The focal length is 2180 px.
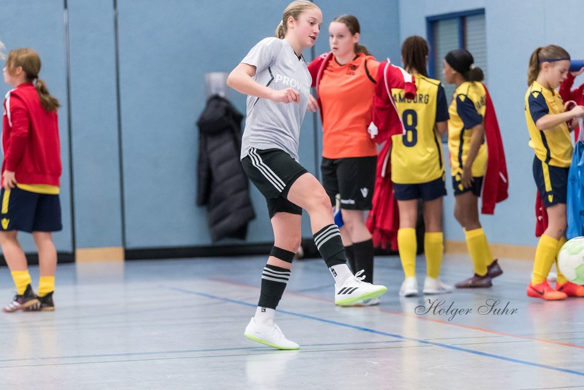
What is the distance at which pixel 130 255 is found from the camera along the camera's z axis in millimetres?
25208

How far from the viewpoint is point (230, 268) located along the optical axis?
22111 millimetres

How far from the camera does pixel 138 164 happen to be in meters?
25.1

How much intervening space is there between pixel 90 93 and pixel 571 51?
683cm

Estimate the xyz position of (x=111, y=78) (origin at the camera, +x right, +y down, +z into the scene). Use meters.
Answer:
(-2.06, -1.33, 24.82)

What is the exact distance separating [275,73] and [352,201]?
4141 millimetres

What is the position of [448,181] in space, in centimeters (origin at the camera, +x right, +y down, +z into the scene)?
(175, -16, 2442)

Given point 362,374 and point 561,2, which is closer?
point 362,374

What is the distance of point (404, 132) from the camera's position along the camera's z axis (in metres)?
15.7

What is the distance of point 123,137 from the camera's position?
2499 centimetres

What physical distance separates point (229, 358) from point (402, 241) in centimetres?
548

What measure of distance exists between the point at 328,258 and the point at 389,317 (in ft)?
9.98

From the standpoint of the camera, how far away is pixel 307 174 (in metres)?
10.6

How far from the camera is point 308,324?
13133mm

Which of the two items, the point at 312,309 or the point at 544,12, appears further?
the point at 544,12

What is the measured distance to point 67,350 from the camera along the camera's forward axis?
11.6 m

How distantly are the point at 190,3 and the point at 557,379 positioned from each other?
54.1 feet

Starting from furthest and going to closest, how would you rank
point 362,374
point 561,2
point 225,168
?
point 225,168 → point 561,2 → point 362,374

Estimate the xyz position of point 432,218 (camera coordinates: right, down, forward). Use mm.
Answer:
(1029, 169, 15997)

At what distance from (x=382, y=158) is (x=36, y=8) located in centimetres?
866

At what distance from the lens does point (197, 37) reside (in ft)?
82.2

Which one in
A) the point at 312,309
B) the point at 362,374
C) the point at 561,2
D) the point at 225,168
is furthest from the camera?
the point at 225,168

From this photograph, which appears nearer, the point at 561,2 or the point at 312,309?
the point at 312,309
